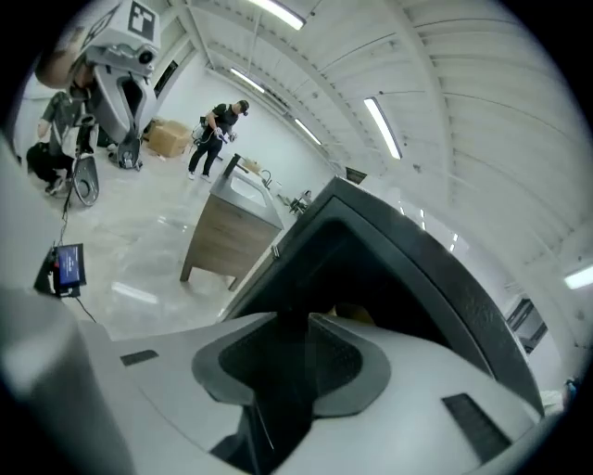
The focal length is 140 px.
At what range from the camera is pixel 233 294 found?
3.833 ft

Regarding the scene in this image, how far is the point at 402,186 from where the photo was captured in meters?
2.95

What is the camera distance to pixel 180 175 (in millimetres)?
1901

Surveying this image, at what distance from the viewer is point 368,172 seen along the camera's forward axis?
11.762ft

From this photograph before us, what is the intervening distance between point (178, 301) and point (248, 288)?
1.01 metres

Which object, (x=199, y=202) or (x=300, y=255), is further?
(x=199, y=202)

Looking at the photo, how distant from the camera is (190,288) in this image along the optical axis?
92.3 cm

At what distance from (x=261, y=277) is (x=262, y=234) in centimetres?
73.4

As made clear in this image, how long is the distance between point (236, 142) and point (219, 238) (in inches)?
182.98

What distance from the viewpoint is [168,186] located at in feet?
4.98

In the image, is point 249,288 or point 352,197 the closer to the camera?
point 352,197

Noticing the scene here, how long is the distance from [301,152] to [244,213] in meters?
4.72

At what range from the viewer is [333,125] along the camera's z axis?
9.893 ft

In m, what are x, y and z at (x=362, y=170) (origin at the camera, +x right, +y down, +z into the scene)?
(2.116, -2.212, 3.755)

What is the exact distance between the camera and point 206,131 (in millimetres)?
1915

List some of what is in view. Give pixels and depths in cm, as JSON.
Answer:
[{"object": "dark fridge", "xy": [390, 269], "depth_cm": 7.0}]

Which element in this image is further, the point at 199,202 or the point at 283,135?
the point at 283,135

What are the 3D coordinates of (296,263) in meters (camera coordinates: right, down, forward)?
(0.003, 0.023, 0.154)
